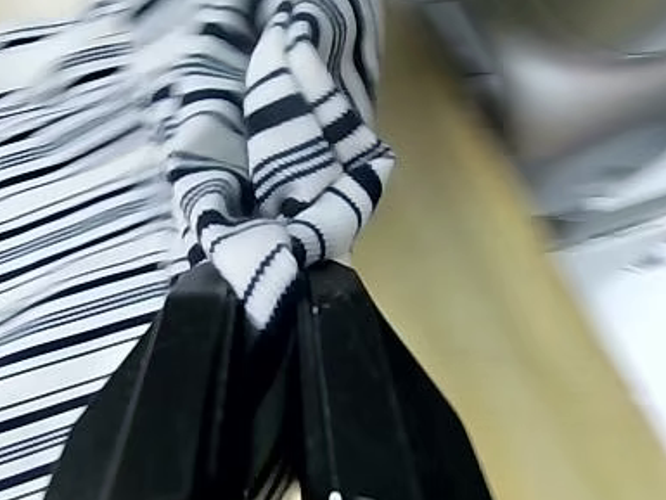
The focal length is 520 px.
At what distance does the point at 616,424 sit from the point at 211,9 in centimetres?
16.0

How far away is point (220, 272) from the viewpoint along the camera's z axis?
0.074 meters

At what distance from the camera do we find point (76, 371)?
0.170 meters

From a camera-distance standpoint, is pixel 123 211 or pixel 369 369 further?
pixel 123 211

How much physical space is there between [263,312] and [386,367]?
0.71 inches

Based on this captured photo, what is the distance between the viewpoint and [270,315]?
0.070 meters

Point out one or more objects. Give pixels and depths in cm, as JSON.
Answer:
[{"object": "T-shirt", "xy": [246, 108], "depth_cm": 10.2}]

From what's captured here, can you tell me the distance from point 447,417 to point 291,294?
0.99 inches

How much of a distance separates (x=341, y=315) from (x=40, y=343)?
14.8cm

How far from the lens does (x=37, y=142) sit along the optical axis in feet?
0.649

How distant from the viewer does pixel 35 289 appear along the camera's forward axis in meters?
0.178

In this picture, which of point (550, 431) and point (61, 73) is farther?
point (61, 73)

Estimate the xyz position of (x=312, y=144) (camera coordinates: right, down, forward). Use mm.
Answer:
(-4, -19, 95)

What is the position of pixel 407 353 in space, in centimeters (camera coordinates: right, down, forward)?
(0.9, 1.3, 6.8)

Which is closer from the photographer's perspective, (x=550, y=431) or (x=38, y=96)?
(x=550, y=431)

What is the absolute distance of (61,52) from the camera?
0.210 m

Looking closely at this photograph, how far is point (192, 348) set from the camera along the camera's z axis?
6.2 cm

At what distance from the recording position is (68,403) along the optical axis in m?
0.167
